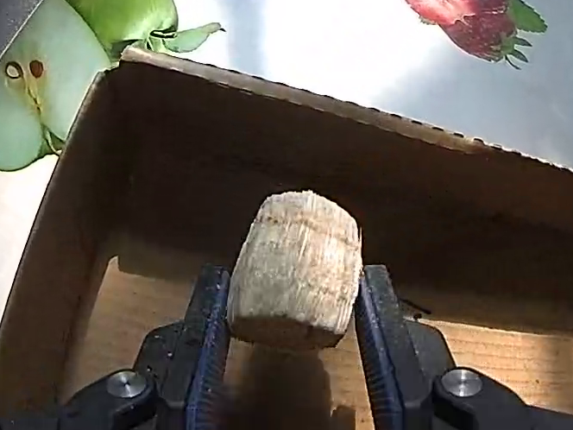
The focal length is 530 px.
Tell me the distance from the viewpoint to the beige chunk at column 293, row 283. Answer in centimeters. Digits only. 9.9
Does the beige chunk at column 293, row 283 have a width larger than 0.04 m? no
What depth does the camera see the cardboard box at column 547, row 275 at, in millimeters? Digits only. 165
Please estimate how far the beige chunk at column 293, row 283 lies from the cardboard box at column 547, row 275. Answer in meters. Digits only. 0.112
